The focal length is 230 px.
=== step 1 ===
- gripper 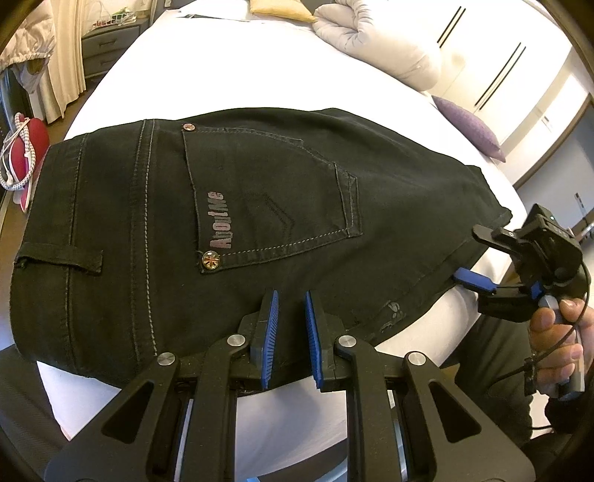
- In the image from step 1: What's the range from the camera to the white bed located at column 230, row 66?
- 35.2 cm
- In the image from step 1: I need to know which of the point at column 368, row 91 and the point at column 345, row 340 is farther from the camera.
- the point at column 368, row 91
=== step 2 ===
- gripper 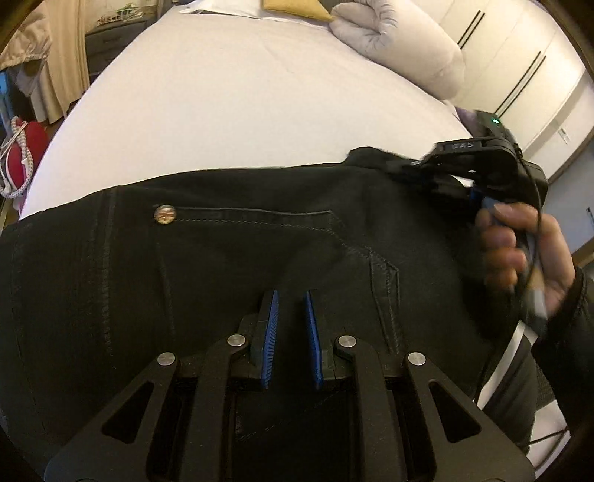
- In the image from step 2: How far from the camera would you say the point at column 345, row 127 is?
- 28.9 cm
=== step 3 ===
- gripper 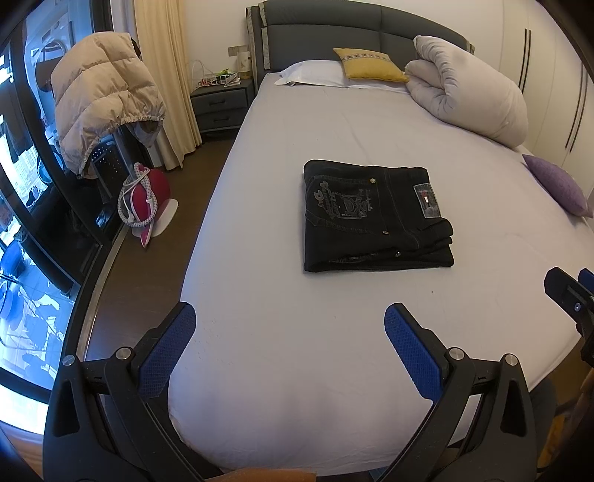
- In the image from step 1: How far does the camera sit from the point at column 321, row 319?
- 9.7 cm
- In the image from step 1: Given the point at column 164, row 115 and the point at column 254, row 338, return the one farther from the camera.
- the point at column 164, row 115
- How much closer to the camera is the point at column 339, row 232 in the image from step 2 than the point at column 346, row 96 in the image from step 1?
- 26.2 cm
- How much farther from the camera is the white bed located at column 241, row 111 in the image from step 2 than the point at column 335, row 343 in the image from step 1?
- 16.0 cm
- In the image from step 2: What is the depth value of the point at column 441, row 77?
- 64.8 cm
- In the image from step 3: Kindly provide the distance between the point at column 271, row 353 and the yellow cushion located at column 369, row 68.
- 148.1 cm
